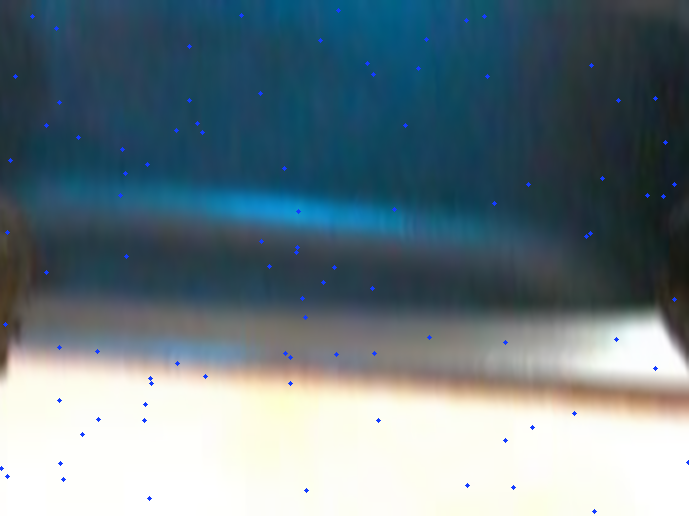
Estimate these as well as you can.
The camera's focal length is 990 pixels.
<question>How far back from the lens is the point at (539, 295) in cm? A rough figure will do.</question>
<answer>59 cm</answer>
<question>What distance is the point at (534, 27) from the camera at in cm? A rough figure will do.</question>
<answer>55 cm</answer>
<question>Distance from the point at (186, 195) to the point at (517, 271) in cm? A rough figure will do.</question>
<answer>22 cm</answer>
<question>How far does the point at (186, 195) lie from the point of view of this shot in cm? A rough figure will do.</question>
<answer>63 cm</answer>
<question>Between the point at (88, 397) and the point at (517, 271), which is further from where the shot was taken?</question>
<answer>the point at (517, 271)</answer>
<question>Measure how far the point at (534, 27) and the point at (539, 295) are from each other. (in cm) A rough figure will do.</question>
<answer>16 cm</answer>
